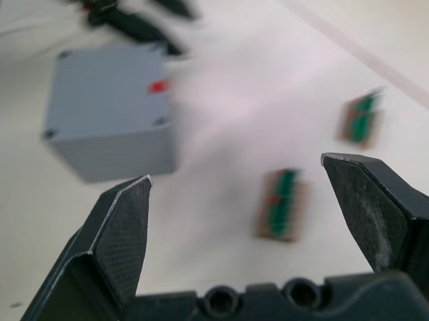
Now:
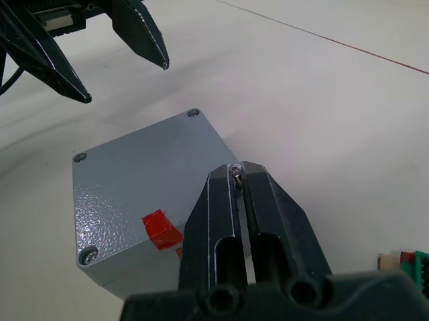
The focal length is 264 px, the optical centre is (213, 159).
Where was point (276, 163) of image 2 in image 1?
[206, 103]
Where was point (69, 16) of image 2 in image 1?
out of view
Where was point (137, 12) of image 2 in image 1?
out of view
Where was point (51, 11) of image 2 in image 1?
out of view
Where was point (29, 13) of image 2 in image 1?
out of view
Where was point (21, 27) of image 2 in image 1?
out of view
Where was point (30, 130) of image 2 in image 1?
out of view
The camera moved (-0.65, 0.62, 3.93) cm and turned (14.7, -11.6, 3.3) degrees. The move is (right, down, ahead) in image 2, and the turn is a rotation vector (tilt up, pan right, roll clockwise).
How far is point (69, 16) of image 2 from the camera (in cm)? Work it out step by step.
Match in image 1: out of view, so can't triangulate
Estimated depth ~ 15.3 cm
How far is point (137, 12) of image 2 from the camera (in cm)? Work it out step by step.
Match in image 1: out of view, so can't triangulate
Estimated depth ~ 13.6 cm
